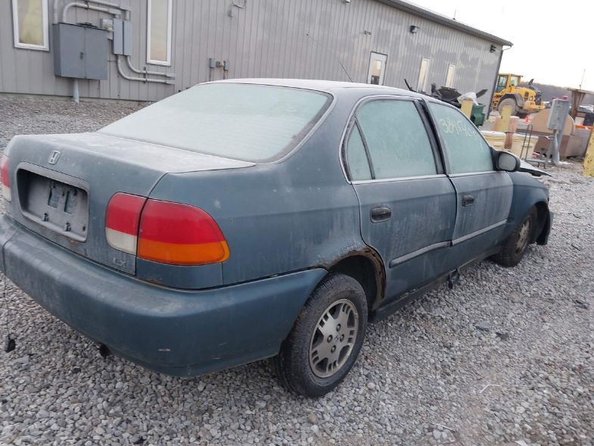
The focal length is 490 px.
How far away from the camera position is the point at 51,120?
850 cm

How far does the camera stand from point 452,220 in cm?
327

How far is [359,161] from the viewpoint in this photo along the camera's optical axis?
2.60m

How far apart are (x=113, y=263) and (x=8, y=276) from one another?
2.80 ft

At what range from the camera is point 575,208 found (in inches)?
316

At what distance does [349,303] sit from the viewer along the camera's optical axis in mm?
2542

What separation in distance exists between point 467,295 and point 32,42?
918cm

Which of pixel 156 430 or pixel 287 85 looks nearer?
pixel 156 430

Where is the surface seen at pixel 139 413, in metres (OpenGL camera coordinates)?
(-0.74, -0.90, -2.28)

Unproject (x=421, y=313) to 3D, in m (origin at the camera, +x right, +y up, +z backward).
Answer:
(0.93, -0.68, -3.67)

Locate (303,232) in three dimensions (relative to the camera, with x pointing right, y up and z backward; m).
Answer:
(0.03, -0.04, -2.18)

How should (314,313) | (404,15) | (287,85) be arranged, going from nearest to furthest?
(314,313) → (287,85) → (404,15)

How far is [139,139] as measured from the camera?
8.54ft

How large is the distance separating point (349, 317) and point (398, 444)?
25.4 inches

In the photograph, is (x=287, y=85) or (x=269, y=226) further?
(x=287, y=85)

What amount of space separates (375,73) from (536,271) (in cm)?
1382

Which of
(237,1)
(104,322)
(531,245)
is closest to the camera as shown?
(104,322)

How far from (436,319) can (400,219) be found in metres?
1.21

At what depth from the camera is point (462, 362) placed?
3.07 meters

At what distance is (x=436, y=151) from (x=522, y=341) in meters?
1.45

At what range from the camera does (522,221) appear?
4565 mm

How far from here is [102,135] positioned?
272cm
